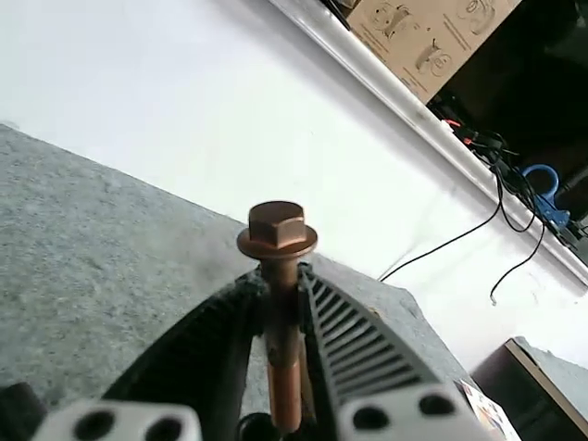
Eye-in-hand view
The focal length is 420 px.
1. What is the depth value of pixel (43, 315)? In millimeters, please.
~255 millimeters
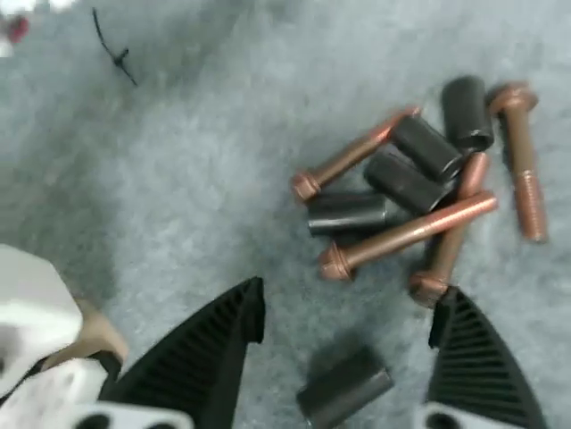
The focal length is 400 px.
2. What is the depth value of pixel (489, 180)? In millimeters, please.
~177 millimeters
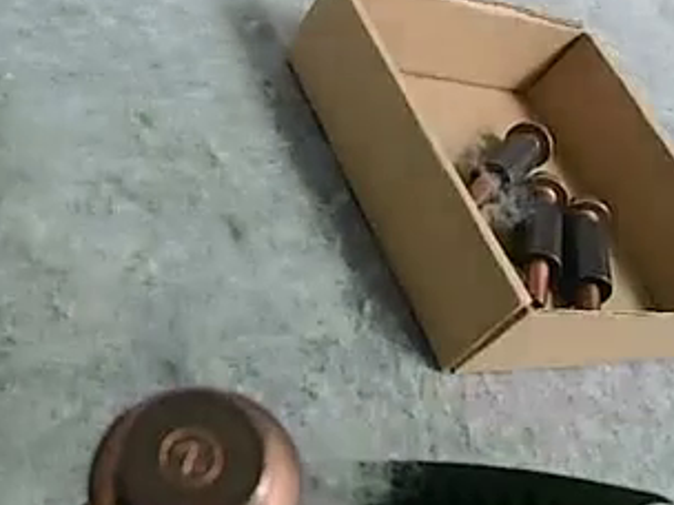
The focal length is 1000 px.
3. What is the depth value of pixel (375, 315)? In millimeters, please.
~310 millimeters
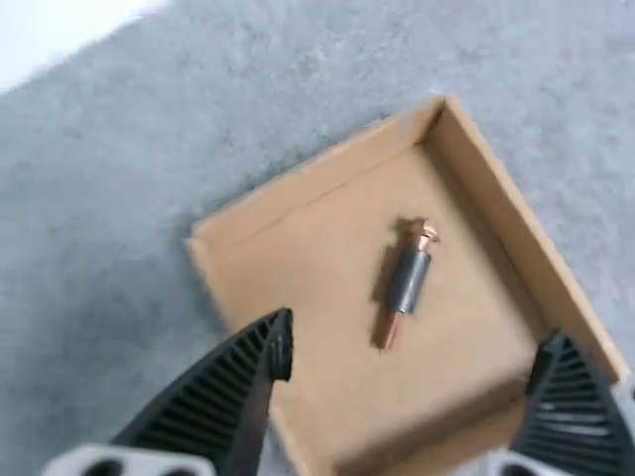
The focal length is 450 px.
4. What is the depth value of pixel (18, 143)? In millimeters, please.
~302 millimeters
